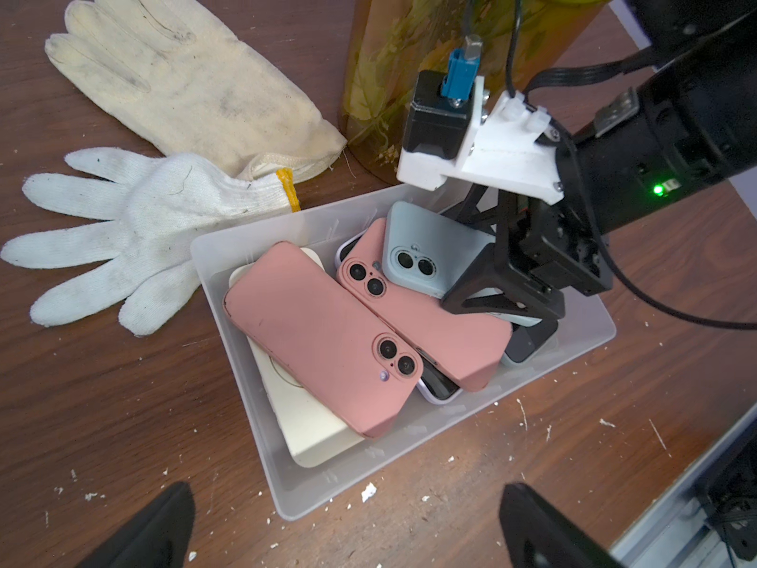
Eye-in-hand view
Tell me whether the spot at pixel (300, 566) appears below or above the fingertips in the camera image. below
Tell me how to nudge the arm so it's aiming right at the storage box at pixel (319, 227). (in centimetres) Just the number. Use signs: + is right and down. -2.0, -1.8
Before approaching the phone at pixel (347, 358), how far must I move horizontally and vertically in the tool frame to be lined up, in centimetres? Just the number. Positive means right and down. 0.4, 5.5
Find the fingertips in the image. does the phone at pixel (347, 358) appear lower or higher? higher
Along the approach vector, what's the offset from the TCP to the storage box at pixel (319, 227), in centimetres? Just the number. 20.0
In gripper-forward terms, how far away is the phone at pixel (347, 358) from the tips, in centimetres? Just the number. 13.1
